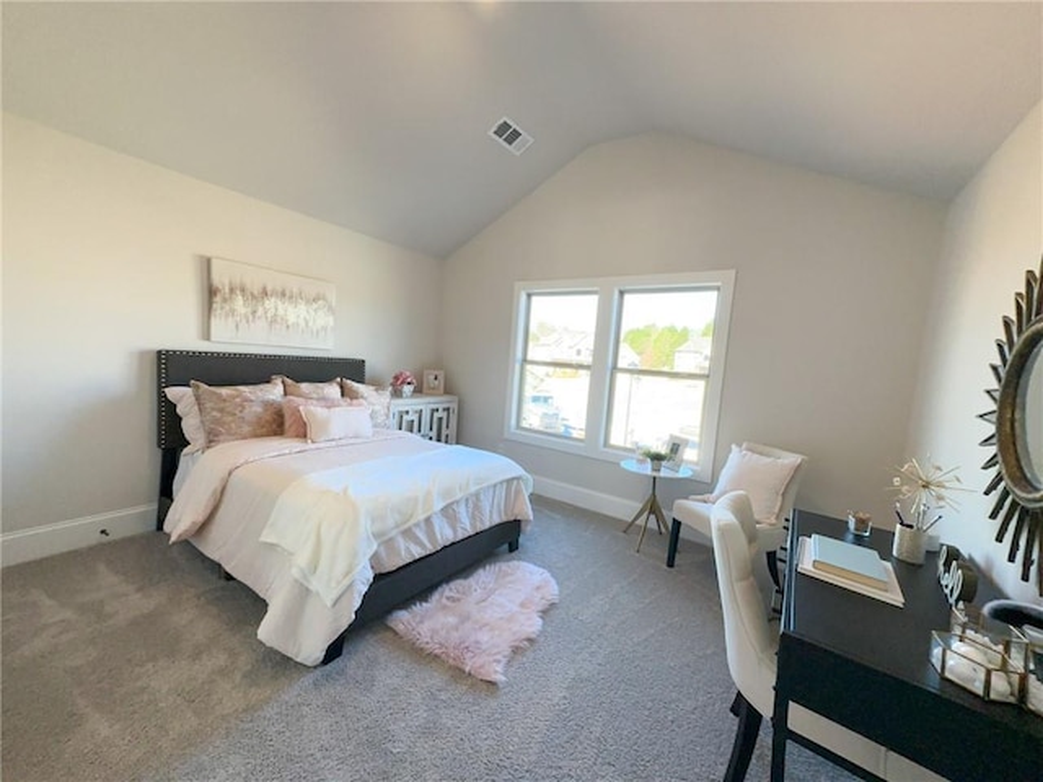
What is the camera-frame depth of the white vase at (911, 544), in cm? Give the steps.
Edge pixels: (909, 526), (909, 564)
Physical size across the line of sight ~ 13.9 cm
Size in pixels = 564 - 526 = 38 px
Focal length ~ 420 px
Distance = focal length * physical size / size in pixels = 420 * 13.9 / 38 = 153.6 cm
